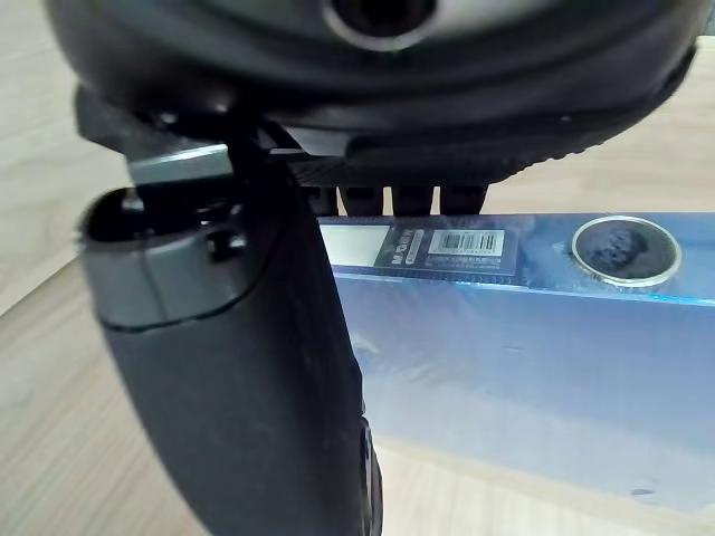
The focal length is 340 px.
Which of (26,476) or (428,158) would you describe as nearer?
(428,158)

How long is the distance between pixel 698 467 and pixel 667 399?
0.248 feet

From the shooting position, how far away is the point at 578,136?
0.190 feet

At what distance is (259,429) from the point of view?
53 millimetres

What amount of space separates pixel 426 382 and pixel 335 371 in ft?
0.278

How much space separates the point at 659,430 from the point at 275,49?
0.163 meters

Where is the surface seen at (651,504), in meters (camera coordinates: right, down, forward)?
(0.165, 0.130, 0.191)

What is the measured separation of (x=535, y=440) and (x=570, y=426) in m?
0.027

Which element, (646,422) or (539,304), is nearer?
(539,304)

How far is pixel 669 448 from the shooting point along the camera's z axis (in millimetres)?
128

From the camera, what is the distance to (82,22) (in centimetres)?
4.0

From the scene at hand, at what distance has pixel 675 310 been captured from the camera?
0.074 meters

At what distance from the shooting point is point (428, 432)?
174mm

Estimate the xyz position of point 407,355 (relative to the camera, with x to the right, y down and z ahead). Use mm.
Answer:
(15, 28, 118)

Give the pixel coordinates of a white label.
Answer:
(354,246)

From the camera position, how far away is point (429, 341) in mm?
111

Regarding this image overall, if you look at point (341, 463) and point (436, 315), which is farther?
point (436, 315)

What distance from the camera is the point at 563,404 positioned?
0.393 feet
